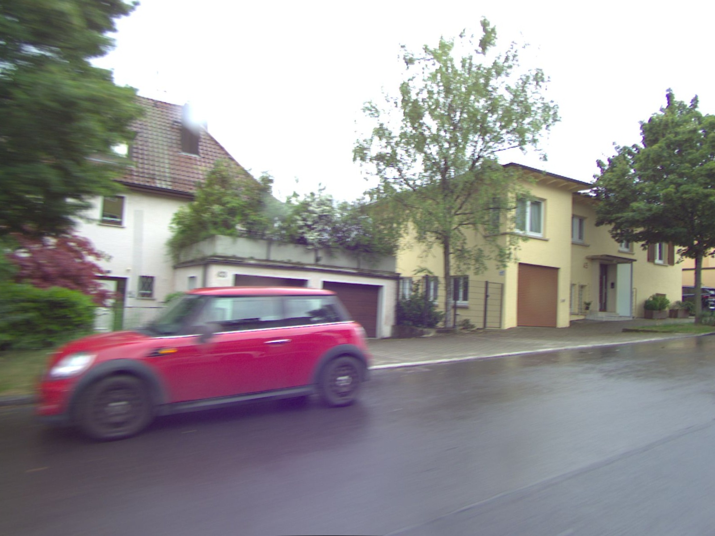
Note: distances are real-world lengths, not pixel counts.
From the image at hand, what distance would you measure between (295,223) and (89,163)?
7.39m

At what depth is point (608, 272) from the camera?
836 inches

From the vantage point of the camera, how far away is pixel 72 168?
5993 millimetres

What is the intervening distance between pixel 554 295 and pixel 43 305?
1710cm

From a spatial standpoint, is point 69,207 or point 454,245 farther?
point 454,245

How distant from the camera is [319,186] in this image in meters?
14.1

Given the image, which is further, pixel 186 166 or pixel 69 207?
pixel 186 166

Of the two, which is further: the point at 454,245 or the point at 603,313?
the point at 603,313

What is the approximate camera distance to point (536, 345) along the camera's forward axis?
1056 centimetres

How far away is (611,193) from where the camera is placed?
56.2 ft

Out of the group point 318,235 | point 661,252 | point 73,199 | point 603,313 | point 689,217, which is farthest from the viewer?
point 661,252

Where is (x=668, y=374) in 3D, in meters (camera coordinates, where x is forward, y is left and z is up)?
(7.07, -4.79, -1.60)

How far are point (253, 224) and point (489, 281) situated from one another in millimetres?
9225

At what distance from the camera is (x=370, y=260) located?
50.7ft

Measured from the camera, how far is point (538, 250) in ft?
57.6

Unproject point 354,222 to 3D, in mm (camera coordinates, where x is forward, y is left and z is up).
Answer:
(14836, 111, 1479)

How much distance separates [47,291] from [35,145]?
4.05m

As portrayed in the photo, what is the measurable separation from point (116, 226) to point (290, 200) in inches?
304

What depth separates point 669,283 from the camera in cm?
2427

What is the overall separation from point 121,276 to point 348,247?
29.5ft

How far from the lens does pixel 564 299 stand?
1826 centimetres

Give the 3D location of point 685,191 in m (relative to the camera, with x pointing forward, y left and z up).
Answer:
(14.88, -10.61, 2.37)

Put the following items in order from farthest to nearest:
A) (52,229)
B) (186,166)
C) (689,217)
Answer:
(186,166) > (689,217) > (52,229)
